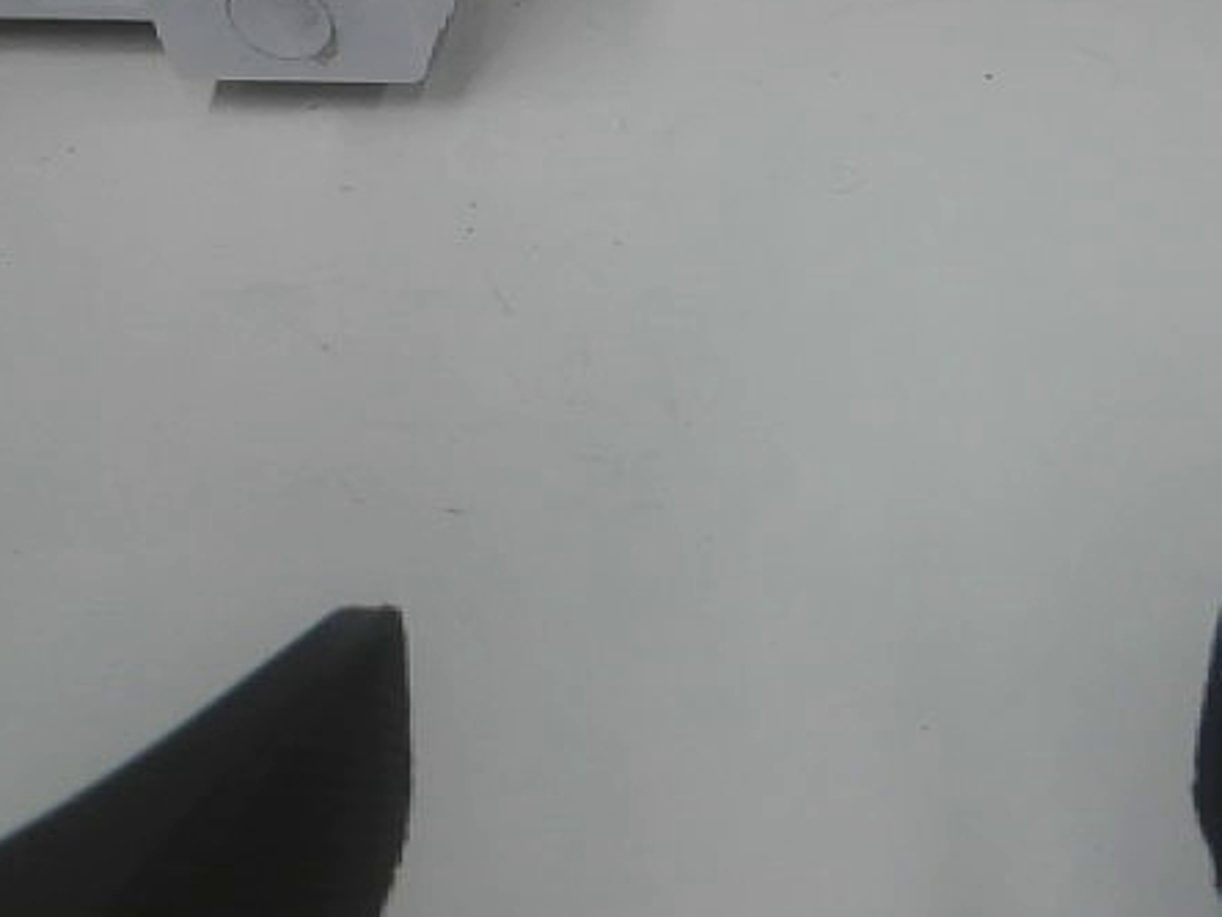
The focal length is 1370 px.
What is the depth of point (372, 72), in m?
0.513
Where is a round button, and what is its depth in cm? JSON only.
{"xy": [276, 15], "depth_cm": 49.1}
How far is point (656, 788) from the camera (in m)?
0.359
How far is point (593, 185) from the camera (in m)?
0.506
